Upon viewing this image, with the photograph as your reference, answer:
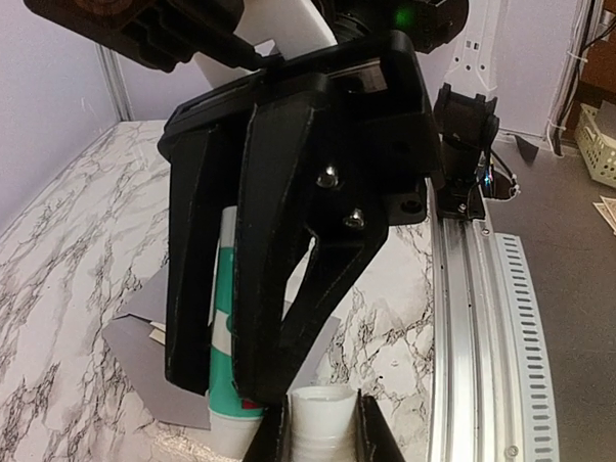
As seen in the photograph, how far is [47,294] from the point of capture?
0.365 metres

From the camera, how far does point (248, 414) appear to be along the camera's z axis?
3.33 inches

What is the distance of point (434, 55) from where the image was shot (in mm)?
553

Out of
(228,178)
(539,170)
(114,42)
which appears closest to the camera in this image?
(114,42)

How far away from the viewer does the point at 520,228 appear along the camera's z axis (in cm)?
41.3

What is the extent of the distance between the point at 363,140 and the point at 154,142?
0.637 meters

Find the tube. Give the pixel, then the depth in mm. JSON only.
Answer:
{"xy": [227, 320], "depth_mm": 89}

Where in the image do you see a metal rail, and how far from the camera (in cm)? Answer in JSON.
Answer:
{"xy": [478, 320], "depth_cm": 31.9}

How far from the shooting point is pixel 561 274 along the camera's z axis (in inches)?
13.87

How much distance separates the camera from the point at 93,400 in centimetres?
26.9

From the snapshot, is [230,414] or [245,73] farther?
[245,73]

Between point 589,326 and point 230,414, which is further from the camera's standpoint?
point 589,326

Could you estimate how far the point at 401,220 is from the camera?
128 millimetres

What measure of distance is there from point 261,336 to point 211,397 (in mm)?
29

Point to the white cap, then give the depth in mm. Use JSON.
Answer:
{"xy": [323, 435], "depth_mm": 75}

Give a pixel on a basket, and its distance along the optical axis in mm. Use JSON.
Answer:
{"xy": [610, 146], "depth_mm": 431}

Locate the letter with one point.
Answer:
(158,332)

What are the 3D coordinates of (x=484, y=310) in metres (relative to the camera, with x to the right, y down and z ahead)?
(0.187, 0.084, 0.328)

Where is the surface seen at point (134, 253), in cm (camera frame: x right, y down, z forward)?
(-22.7, 3.0, 41.3)

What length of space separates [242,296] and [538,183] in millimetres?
578

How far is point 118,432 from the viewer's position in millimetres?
248

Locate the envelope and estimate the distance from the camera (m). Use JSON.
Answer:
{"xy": [141, 374], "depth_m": 0.293}

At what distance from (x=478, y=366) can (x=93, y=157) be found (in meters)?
0.750
